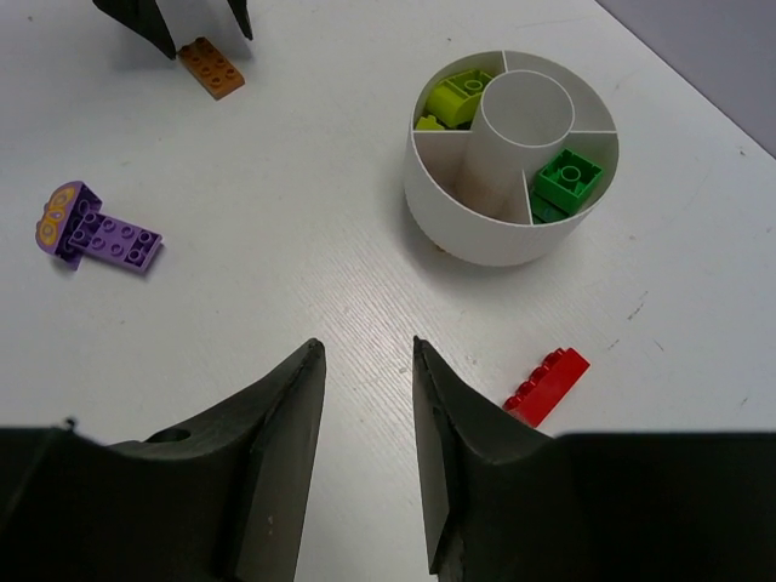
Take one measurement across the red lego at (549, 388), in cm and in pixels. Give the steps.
Physical size ≈ 2.7 cm
Endpoints: (532, 373), (560, 398)
Size in the image = √((560 - 532)² + (398 - 373)²) = 38 px
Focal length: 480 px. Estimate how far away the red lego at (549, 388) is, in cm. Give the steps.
Depth = focal length × physical size / size in the image = 480 × 2.7 / 38 = 34.1 cm
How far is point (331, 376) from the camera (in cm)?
36.0
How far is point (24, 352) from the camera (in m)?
0.353
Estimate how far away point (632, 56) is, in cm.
48.4
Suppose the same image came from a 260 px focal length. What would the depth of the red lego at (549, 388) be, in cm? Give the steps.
Depth = focal length × physical size / size in the image = 260 × 2.7 / 38 = 18.5 cm
